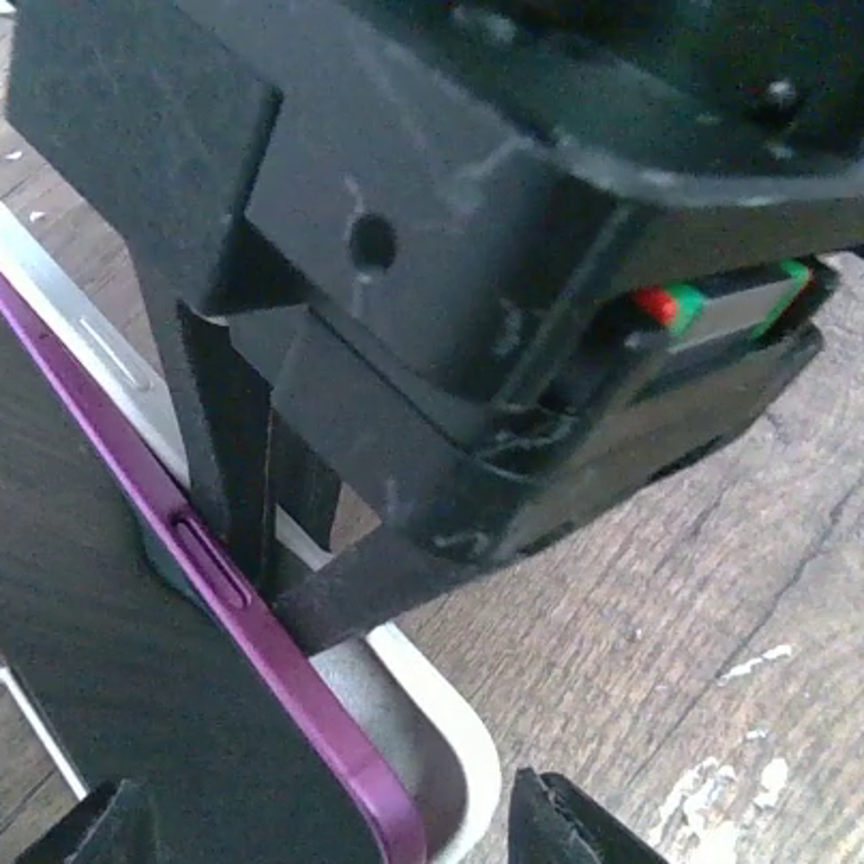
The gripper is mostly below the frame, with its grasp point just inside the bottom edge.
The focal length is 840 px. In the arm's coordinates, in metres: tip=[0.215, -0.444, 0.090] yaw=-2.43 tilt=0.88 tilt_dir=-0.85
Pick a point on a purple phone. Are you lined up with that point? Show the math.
Purple phone: at (164, 684)
Going straight down, the gripper lands at: (335, 838)
Offset right in the image ≈ -0.027 m
Offset up in the image ≈ 0.024 m
Image right, in the arm's axes = (cos(yaw), sin(yaw)) = (cos(-2.43), sin(-2.43)) = (-0.757, -0.653)
Image up, in the arm's axes = (-sin(yaw), cos(yaw)) = (0.653, -0.757)
Move = offset right × image right + offset up × image up = -0.027 × (-0.757, -0.653) + 0.024 × (0.653, -0.757) = (0.036, -0.001) m
Goal = tip + move = (0.215, -0.444) + (0.036, -0.001) = (0.251, -0.445) m
Length of the move = √(0.036² + (-0.001)²) = 0.036 m
Lined up (within 0.02 m)? 0.036 ≥ 0.02, so no
